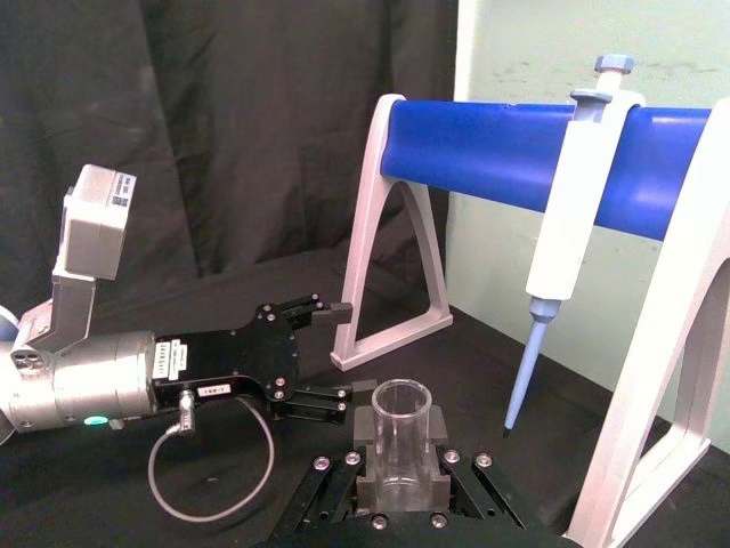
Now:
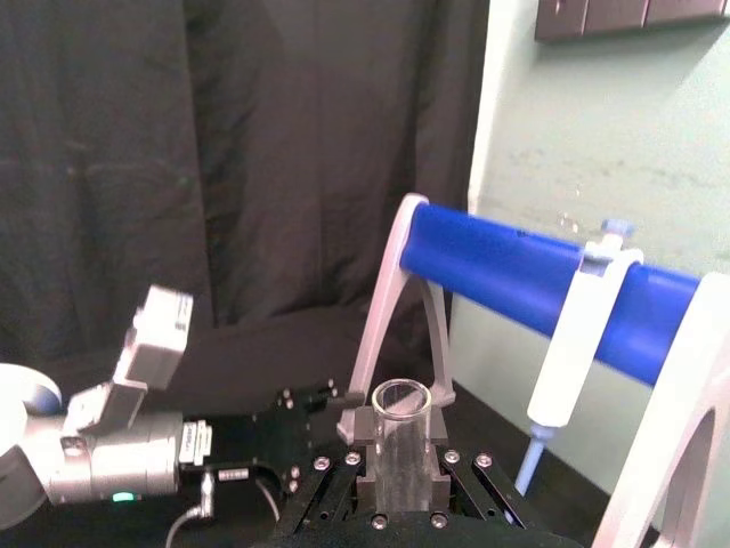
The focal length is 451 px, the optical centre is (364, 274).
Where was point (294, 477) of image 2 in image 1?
[280, 386]
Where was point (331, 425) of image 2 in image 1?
[325, 355]
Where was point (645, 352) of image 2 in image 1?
[651, 205]
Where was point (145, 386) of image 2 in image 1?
[92, 279]
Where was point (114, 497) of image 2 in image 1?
[86, 421]
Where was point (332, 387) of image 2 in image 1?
[317, 300]
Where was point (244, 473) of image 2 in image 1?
[226, 388]
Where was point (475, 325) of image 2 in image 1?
[470, 261]
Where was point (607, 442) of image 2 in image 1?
[611, 360]
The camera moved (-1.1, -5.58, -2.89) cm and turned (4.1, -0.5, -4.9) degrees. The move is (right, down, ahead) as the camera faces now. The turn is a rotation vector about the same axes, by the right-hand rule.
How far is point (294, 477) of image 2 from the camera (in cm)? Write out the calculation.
In image 1: (280, 386)
Lens distortion: small
Corrected for the turn = (280, 386) rotated by (-4.1, 0.5, 4.9) degrees = (272, 413)
Shift in y = 413 - 477 = -64 px
Pixels from centre = 413 - 274 = 139 px
Depth = (focal length * move down - pixels from centre * move ahead) / shift = (451 * (-5.58) - 139 * (-2.89)) / (-64) = (-2516.58 - (-401.71)) / (-64) = -2114.87 / (-64) = 33.0 cm
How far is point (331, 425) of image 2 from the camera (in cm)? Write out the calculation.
In image 1: (325, 355)
Lens distortion: small
Corrected for the turn = (325, 355) rotated by (-4.1, 0.5, 4.9) degrees = (320, 385)
Shift in y = 385 - 425 = -40 px
Pixels from centre = 385 - 274 = 111 px
Depth = (focal length * move down - pixels from centre * move ahead) / shift = (451 * (-5.58) - 111 * (-2.89)) / (-40) = (-2516.58 - (-320.79)) / (-40) = -2195.79 / (-40) = 54.9 cm
